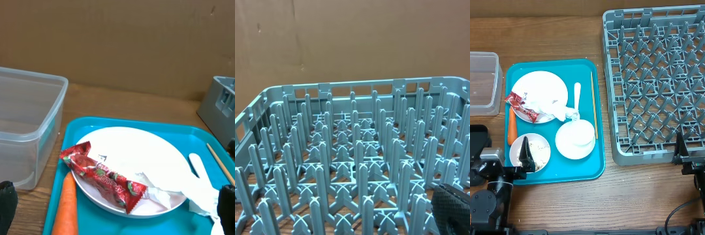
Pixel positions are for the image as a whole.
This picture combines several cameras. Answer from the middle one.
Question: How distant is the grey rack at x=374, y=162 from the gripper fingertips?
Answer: 27.4 cm, roughly.

